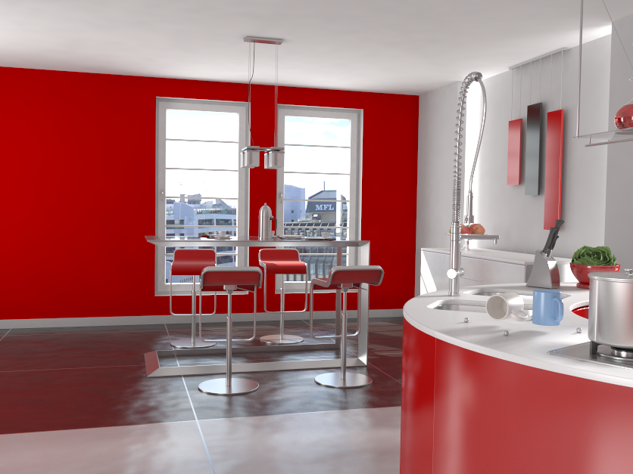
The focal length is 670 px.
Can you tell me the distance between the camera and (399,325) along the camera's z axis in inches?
287

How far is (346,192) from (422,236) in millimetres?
1012

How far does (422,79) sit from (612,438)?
5.80m

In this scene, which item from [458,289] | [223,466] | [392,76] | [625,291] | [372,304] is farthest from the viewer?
[372,304]

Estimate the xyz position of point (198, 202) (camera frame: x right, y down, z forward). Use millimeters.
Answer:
(-1292, -371, 7335)

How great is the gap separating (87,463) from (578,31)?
4.39 metres

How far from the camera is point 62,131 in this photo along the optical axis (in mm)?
6814

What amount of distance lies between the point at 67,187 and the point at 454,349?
5.82 metres

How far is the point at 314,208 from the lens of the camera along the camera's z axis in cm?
770

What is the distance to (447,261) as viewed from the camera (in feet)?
20.1

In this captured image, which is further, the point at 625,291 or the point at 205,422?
the point at 205,422

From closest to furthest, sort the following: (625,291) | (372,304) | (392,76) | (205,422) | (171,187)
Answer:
1. (625,291)
2. (205,422)
3. (392,76)
4. (171,187)
5. (372,304)

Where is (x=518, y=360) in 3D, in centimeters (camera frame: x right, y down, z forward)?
(50, 31, 166)

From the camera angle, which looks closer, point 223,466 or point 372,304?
point 223,466

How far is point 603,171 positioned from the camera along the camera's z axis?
5111mm

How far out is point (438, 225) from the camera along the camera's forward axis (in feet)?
24.1

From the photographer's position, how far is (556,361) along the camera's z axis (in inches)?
62.9

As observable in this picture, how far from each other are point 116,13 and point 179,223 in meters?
2.90

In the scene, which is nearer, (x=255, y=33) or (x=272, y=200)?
(x=255, y=33)

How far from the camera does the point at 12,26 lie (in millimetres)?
5159

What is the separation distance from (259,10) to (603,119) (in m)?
2.71

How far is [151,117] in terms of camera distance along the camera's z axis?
7.04 meters

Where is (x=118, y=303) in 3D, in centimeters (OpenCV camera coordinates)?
(-207, 70, 703)
